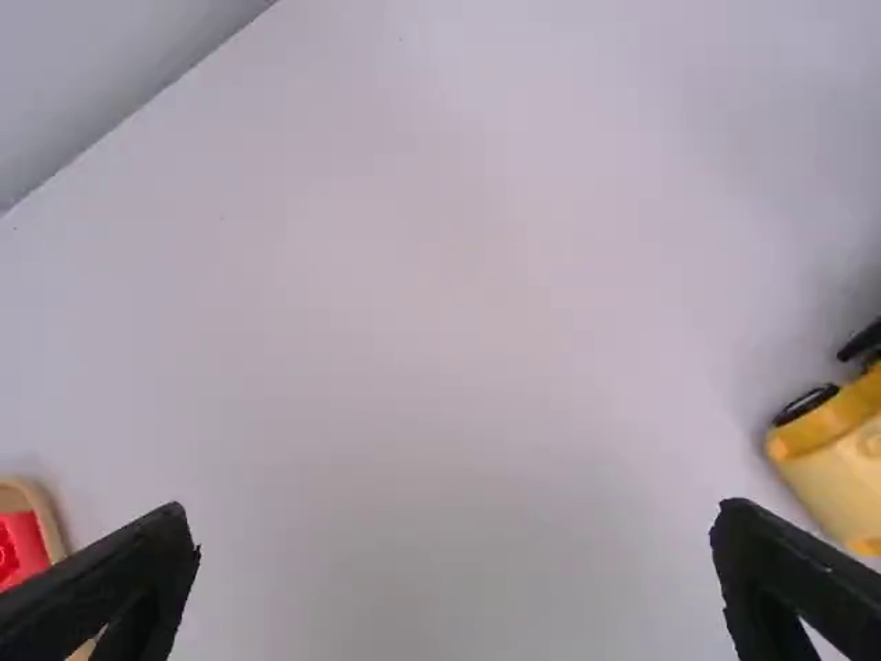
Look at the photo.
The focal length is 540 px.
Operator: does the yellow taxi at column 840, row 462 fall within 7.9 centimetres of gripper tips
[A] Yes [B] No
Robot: B
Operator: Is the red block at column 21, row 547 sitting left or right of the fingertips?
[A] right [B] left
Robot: B
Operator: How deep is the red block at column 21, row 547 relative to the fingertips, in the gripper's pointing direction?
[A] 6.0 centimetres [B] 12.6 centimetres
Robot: B
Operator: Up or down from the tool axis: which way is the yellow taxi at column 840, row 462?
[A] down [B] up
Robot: A
